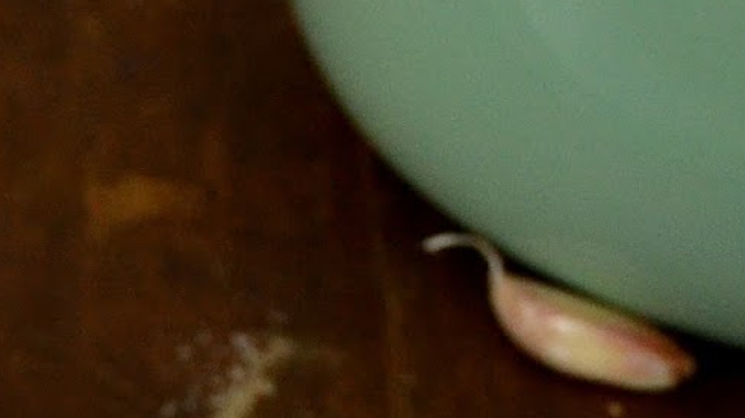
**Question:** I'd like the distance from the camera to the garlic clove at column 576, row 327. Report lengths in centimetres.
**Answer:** Approximately 69.7 cm.

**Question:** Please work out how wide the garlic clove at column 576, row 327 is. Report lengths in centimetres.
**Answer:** Approximately 1.4 cm.

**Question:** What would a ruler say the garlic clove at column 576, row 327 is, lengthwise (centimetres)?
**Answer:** Approximately 5.2 cm.

